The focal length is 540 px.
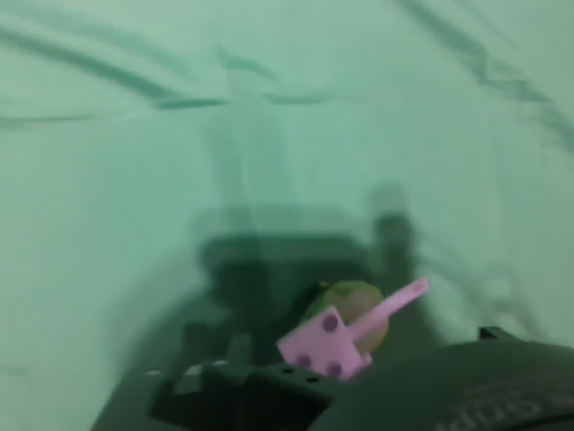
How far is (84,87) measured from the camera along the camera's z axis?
0.32 m

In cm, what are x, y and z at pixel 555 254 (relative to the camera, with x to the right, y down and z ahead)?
(19.1, 2.8, 39.3)

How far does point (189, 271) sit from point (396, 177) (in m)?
0.15

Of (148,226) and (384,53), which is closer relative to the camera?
(148,226)

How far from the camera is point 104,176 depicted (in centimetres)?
32.3

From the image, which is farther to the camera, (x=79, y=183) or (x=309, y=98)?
(x=309, y=98)

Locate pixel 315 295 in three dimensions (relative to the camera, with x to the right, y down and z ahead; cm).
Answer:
(1.9, 5.3, 35.7)

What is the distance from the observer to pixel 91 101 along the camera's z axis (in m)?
0.32

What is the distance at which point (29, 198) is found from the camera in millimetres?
315

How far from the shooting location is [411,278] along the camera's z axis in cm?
37.1

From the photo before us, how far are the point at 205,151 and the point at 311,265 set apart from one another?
10.1cm

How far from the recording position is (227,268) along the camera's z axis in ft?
1.13

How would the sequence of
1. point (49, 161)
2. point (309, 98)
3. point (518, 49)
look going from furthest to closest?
point (518, 49) → point (309, 98) → point (49, 161)

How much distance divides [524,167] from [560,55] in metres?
0.08

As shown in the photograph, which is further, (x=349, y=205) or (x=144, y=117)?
(x=349, y=205)

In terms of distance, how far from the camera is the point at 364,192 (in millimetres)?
360

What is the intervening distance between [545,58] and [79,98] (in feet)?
1.02

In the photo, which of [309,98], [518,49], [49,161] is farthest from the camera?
[518,49]

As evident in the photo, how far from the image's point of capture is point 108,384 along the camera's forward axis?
33.2 cm

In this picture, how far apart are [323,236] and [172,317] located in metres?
0.11

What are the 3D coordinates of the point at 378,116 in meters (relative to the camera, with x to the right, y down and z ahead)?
(0.060, -0.065, 0.358)

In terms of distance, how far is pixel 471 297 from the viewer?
382 mm

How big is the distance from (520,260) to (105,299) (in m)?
0.28
